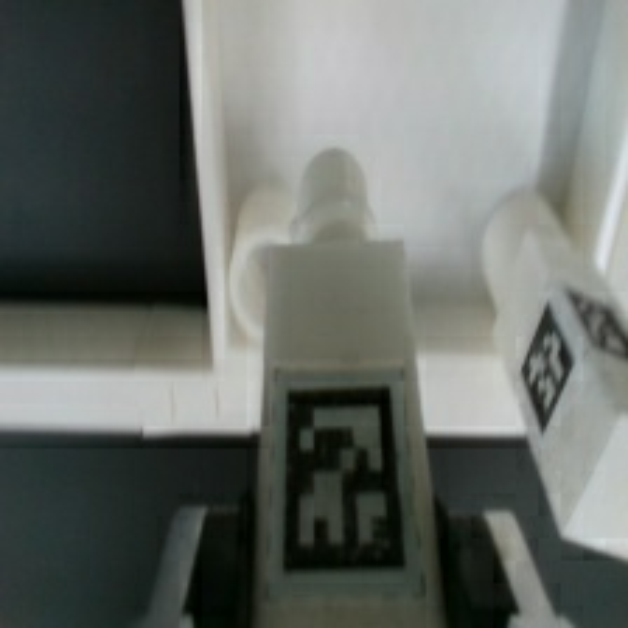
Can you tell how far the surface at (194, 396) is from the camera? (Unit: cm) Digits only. 20.3
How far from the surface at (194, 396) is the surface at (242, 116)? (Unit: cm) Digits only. 7.4
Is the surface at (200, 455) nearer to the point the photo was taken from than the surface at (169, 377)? no
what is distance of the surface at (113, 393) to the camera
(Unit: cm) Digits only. 20.2
